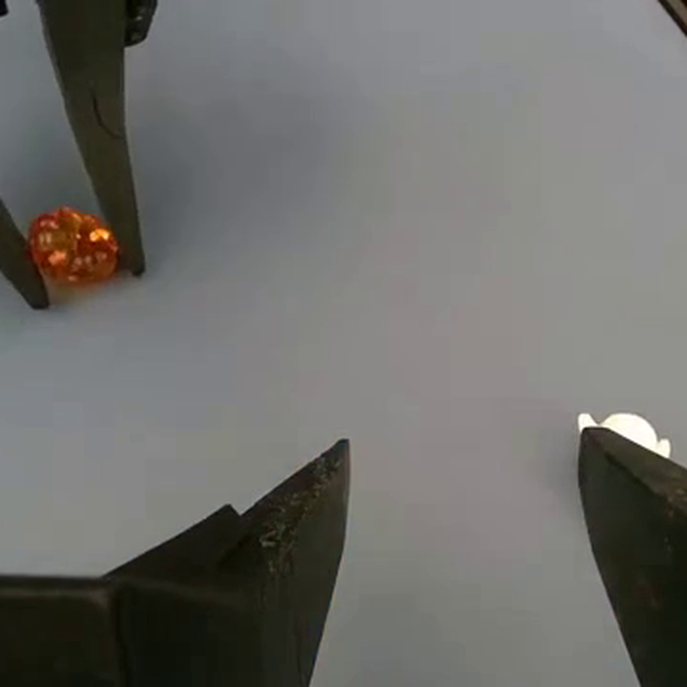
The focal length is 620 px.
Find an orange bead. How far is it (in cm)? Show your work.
Pixel: (73, 245)
Opposite edges: (73, 210), (73, 283)
Size in the image = 283 - 210 = 73 px
True size ≈ 2.1 cm
Depth = focal length · true size / size in the image = 620 · 2.1 / 73 = 17.8 cm
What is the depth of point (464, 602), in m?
0.136
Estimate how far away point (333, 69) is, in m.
0.249
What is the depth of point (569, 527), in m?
0.146
